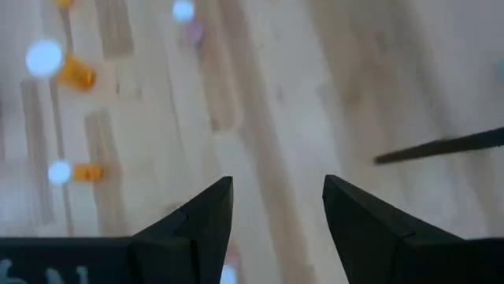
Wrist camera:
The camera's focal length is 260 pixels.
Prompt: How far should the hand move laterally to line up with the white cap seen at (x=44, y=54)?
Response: Left by 26.6 cm

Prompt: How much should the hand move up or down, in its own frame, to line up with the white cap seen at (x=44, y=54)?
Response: Up by 4.9 cm

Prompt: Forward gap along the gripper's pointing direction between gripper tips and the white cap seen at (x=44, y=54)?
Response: Around 22.7 cm

